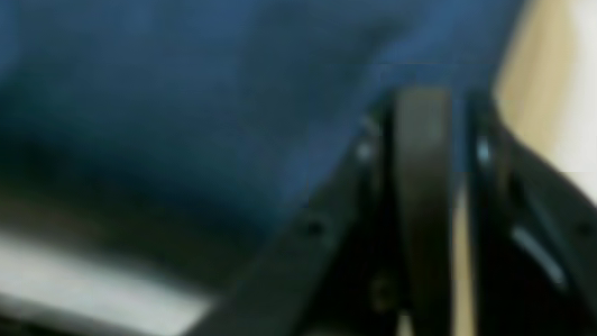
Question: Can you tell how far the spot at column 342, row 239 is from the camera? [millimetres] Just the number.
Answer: 83

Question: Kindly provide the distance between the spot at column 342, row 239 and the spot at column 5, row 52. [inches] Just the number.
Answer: 6.1

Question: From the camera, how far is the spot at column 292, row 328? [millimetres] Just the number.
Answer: 68

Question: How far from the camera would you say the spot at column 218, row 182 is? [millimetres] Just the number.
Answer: 180

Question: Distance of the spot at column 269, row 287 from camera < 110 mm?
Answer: Yes.

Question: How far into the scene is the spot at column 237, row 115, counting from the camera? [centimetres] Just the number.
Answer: 18.6

